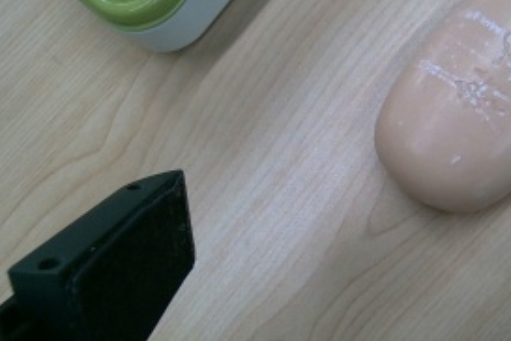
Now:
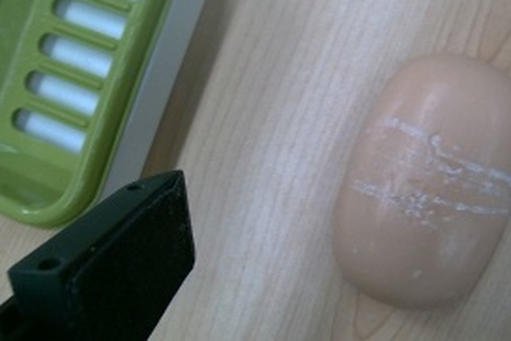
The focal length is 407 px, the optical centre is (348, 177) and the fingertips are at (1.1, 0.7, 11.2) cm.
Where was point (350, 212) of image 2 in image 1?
[408, 87]
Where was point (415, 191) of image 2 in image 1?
[477, 80]
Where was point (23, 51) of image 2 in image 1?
out of view
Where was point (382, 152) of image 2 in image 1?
[456, 39]
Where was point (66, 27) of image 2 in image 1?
out of view
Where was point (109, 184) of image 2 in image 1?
[184, 9]
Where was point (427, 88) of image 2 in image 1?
out of view
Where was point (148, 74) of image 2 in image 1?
out of view
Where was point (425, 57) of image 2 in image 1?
out of view
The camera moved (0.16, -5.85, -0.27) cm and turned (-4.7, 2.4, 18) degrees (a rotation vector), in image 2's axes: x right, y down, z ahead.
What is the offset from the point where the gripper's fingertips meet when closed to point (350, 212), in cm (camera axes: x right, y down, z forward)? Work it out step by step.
In image 1: (408, 87)
Lens distortion: small
Corrected for the turn = (408, 87) rotated by (4.7, -2.4, -18) degrees = (356, 40)
Shift in y = 40 - 212 = -172 px
Pixels from centre = 40 - 177 = -137 px
Depth = (focal length × move down - pixels from centre × move ahead) / shift = (407 × (-5.85) - (-137) × (-0.27)) / (-172) = (-2380.95 - 36.99) / (-172) = -2417.94 / (-172) = 14.1 cm
Right of the camera = (x - centre x) × depth / focal length = (350 - 348) × 14.1 / 407 = 0.1 cm
Down from the camera = (y - centre y) × depth / focal length = (212 - 177) × 14.1 / 407 = 1.2 cm
Offset = (right, down, depth) - fingertips = (0.1, 1.2, 14.1) - (1.1, 0.7, 11.2) = (-1.0, 0.5, 2.9) cm
Is that point where the fingertips would close? no
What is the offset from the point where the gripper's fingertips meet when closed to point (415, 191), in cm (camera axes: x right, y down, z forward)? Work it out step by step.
In image 1: (477, 80)
Lens distortion: small
Corrected for the turn = (477, 80) rotated by (4.7, -2.4, -18) degrees = (420, 12)
Shift in y = 12 - 191 = -179 px
Pixels from centre = 12 - 177 = -165 px
Depth = (focal length × move down - pixels from centre × move ahead) / shift = (407 × (-5.85) - (-165) × (-0.27)) / (-179) = (-2380.95 - 44.55) / (-179) = -2425.5 / (-179) = 13.6 cm
Right of the camera = (x - centre x) × depth / focal length = (415 - 348) × 13.6 / 407 = 2.2 cm
Down from the camera = (y - centre y) × depth / focal length = (191 - 177) × 13.6 / 407 = 0.5 cm
Offset = (right, down, depth) - fingertips = (2.2, 0.5, 13.6) - (1.1, 0.7, 11.2) = (1.1, -0.2, 2.4) cm
Is that point where the fingertips would close? no
